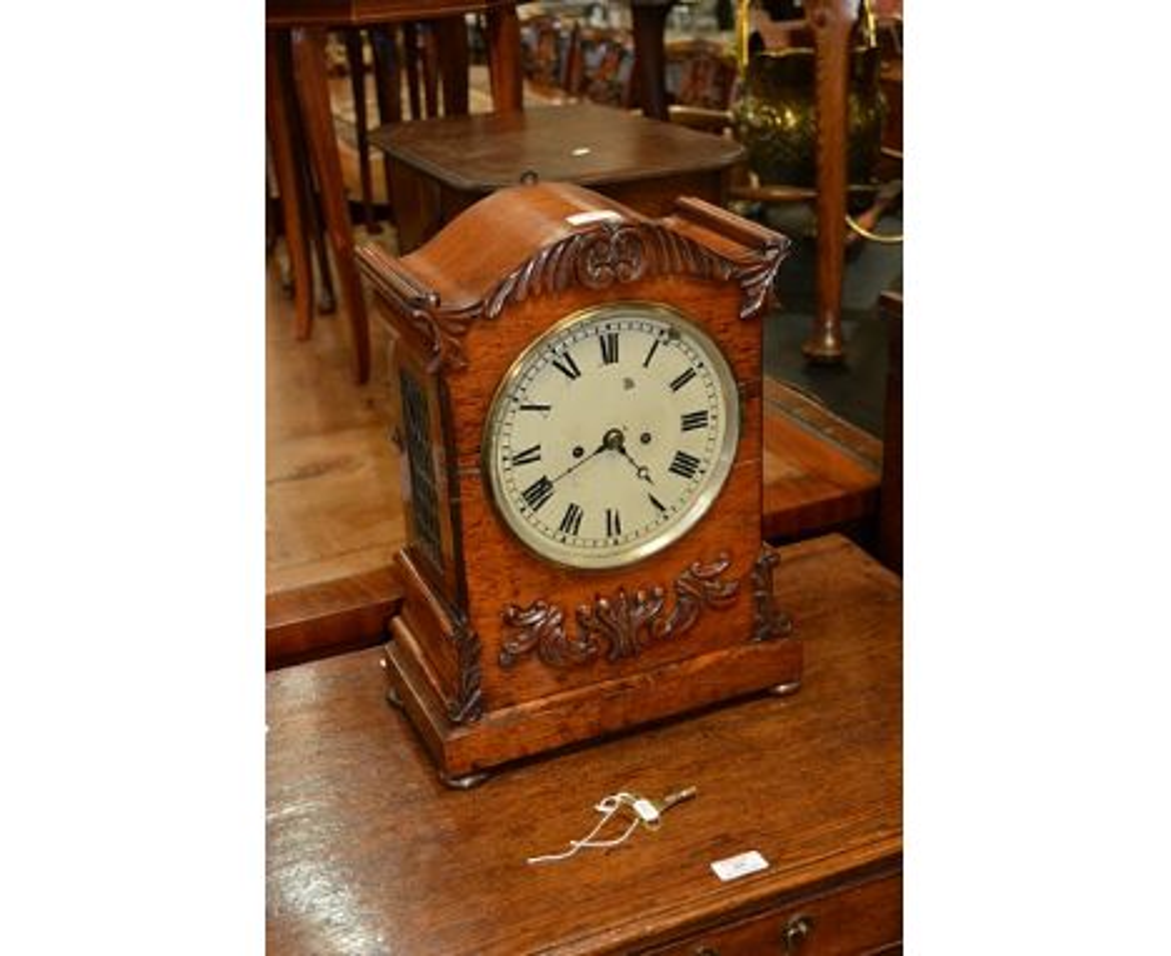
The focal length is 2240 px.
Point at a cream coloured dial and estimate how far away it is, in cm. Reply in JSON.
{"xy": [611, 434], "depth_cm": 169.2}
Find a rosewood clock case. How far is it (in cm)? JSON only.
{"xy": [464, 559], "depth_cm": 169.0}
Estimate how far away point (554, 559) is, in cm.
170.6
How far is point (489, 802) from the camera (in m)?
1.731
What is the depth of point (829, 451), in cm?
234.8
